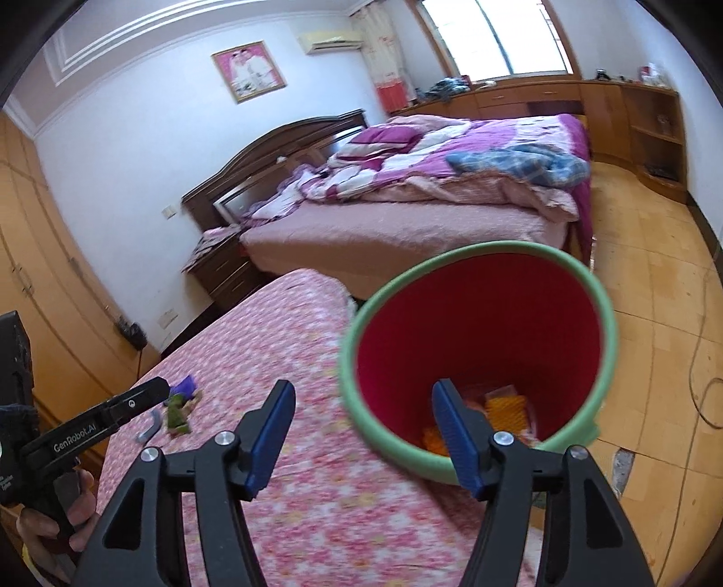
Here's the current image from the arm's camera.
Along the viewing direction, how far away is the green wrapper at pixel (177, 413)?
Around 28.8 centimetres.
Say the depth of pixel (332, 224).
Around 105.8 centimetres.
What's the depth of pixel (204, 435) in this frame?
Around 27.7 centimetres.
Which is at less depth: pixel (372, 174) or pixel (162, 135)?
Pixel (372, 174).
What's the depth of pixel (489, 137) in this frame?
Around 107.3 centimetres.
